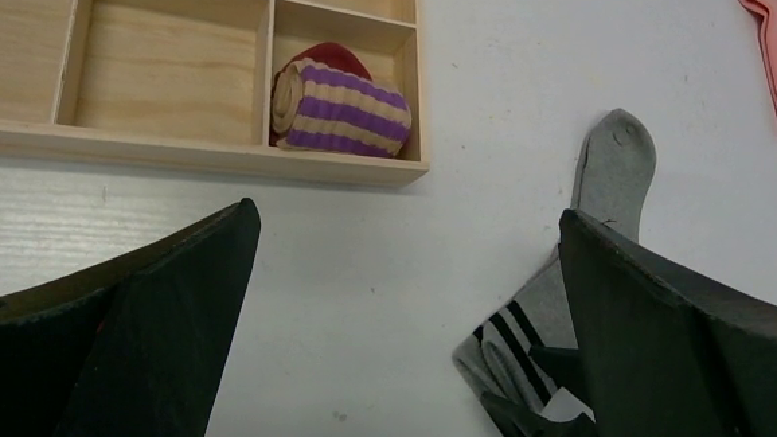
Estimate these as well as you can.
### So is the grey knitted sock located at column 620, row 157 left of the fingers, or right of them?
Right

